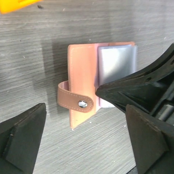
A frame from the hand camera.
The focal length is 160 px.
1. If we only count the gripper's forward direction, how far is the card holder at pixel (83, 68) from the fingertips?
2.8 in more.
